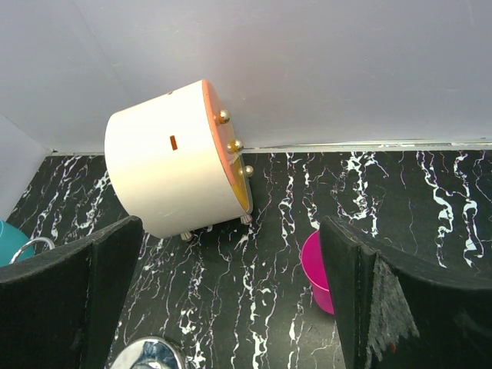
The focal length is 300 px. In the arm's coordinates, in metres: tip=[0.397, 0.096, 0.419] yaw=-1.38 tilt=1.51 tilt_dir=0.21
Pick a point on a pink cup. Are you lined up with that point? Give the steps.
Pink cup: pixel (311, 259)
Where the gripper would land if lowered vertically: (305, 343)
Offset right in the image ≈ 0.031 m
Offset up in the image ≈ 0.078 m
Image right, in the arm's axes = (cos(yaw), sin(yaw)) = (cos(-1.38), sin(-1.38)) = (0.190, -0.982)
Image up, in the arm's axes = (-sin(yaw), cos(yaw)) = (0.982, 0.190)
Move = offset right × image right + offset up × image up = 0.031 × (0.190, -0.982) + 0.078 × (0.982, 0.190) = (0.082, -0.016) m
Target = tip + move = (0.397, 0.096) + (0.082, -0.016) = (0.479, 0.080) m
Distance to move = √(0.082² + (-0.016)²) = 0.084 m
Lined up (within 0.02 m)? 0.084 ≥ 0.02, so no
